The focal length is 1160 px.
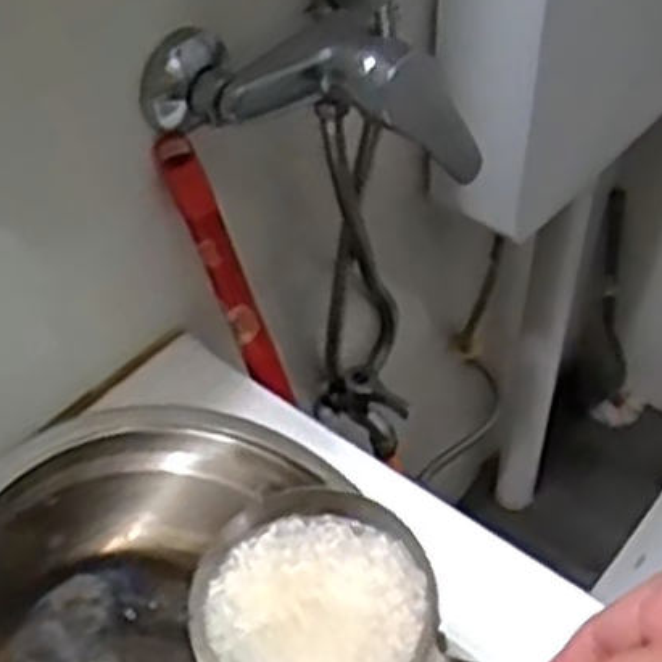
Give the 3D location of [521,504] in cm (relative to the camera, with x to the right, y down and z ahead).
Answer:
(22.9, 20.8, 139.9)

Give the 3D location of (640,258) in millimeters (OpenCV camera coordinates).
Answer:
(388, -90, 1431)

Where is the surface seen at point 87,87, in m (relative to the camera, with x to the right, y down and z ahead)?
(-0.159, -0.160, 0.773)

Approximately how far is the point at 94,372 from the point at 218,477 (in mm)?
352

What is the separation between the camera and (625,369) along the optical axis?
1.529 metres

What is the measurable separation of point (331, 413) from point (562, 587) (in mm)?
374

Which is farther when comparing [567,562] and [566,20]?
[567,562]

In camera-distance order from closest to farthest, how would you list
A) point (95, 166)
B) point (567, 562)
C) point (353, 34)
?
point (353, 34), point (95, 166), point (567, 562)

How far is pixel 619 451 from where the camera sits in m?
1.474

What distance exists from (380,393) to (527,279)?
0.958 feet

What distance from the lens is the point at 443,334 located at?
1.207 m

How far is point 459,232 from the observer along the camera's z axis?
1076 millimetres

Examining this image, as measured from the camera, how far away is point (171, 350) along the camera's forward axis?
779 millimetres

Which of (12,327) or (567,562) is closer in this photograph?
(12,327)

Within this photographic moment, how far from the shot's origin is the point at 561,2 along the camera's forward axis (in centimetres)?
98.6

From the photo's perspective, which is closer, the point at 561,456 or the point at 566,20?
the point at 566,20

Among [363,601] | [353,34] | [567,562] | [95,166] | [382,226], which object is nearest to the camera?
[363,601]

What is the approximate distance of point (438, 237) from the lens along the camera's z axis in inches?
43.08

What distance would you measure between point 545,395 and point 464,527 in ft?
2.088

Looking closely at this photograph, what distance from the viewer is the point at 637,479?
4.775 feet

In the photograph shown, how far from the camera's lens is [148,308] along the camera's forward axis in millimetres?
825

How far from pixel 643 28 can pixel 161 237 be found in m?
0.496

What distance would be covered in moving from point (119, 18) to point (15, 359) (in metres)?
0.252
